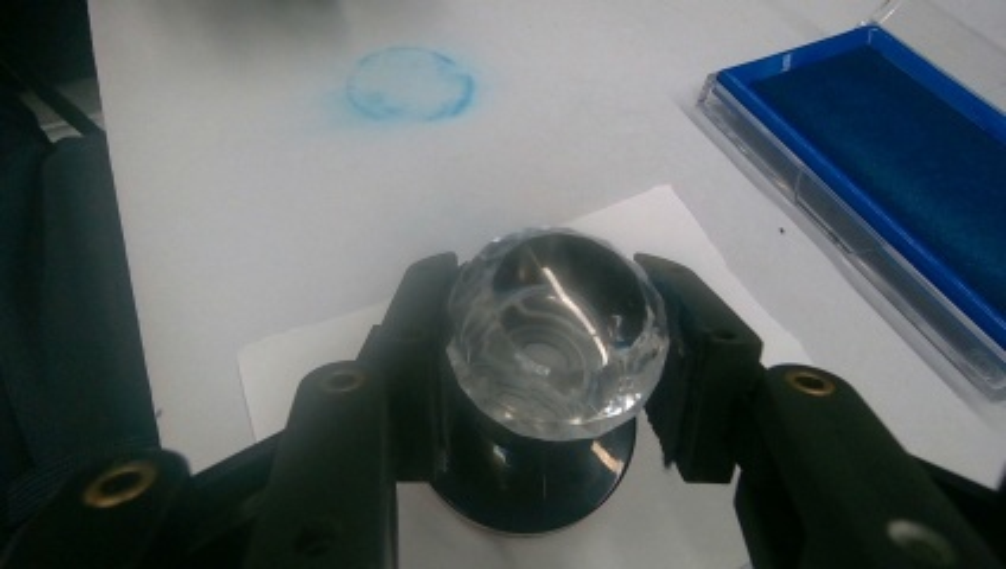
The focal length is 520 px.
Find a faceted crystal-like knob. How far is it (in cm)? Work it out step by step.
Position in the image: (556, 349)
Opposite edges: (454, 335), (667, 335)
Apparent size = 667 - 454 = 213 px
Physical size ≈ 3.5 cm
Distance from the camera = focal length · physical size / apparent size = 520 · 3.5 / 213 = 8.5 cm
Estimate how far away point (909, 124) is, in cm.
18.4
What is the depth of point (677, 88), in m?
0.209
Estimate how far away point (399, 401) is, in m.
0.077
